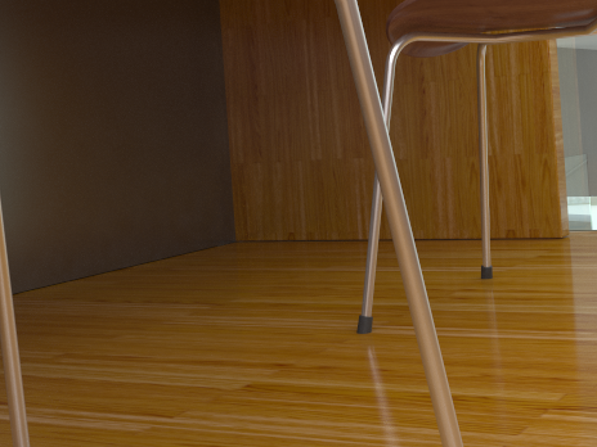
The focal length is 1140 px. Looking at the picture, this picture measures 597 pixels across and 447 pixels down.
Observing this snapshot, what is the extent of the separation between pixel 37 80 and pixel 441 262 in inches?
29.8

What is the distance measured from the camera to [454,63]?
218 centimetres

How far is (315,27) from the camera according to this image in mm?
2328

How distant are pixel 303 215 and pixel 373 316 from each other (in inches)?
37.1

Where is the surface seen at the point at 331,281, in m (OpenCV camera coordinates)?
(0.05, 0.09, 1.80)

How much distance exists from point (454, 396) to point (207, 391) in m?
0.25

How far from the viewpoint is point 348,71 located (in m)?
2.30

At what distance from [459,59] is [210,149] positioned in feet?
1.87

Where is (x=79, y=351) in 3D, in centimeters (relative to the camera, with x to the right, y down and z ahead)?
(-26, 15, 138)

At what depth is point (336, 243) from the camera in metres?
2.32

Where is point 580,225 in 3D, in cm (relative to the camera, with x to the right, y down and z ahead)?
(55, 0, 222)

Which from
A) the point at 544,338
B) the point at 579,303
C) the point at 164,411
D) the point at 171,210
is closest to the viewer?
the point at 164,411

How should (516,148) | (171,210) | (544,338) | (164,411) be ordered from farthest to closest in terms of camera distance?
1. (171,210)
2. (516,148)
3. (544,338)
4. (164,411)

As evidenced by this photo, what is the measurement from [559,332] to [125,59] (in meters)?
1.16

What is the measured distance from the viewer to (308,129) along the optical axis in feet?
7.76

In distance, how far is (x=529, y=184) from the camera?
2.14m

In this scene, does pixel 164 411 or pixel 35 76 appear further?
pixel 35 76

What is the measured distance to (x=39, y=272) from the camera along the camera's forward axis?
1968 millimetres

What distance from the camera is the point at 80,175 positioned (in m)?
2.06

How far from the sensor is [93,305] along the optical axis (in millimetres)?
1740

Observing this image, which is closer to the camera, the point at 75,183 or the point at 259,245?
the point at 75,183

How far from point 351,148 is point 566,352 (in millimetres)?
1186

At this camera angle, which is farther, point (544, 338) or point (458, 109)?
point (458, 109)
